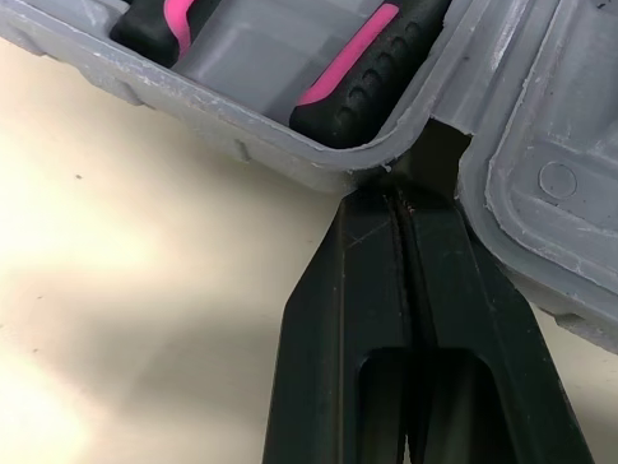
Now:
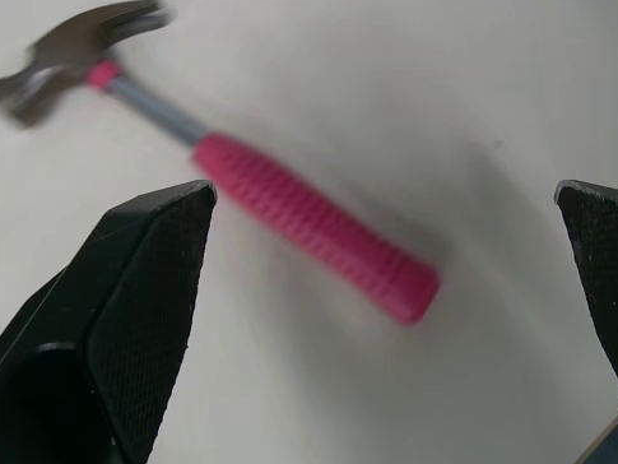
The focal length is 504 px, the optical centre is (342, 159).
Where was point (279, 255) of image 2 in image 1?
out of view
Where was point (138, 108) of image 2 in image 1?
out of view
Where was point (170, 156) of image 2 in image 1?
out of view
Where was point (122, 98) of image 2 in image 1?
out of view
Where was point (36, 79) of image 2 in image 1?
out of view
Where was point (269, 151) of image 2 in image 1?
out of view
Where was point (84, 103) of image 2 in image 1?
out of view
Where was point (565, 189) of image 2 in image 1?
on the gripper
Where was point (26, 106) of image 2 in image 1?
out of view
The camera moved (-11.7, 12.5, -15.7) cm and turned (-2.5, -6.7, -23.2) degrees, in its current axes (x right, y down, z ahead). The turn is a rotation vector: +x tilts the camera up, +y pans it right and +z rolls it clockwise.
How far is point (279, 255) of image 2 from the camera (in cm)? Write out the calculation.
In image 1: out of view, so can't triangulate
Depth ≈ 17.8 cm
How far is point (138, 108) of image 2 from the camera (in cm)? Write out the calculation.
In image 1: out of view, so can't triangulate
Depth ≈ 18.9 cm
